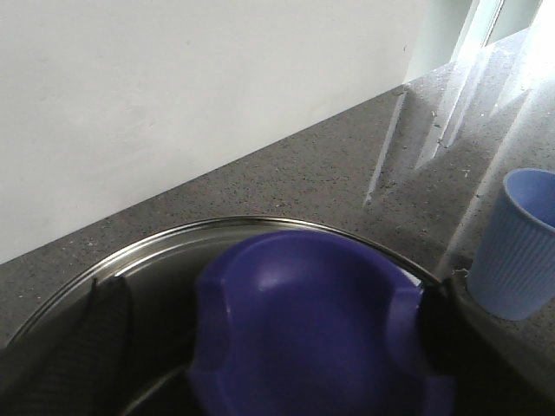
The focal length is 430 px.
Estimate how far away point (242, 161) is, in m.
0.46
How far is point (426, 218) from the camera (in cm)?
43.6
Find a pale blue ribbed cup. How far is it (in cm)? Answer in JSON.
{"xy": [512, 277], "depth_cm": 32.6}
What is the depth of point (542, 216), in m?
0.35
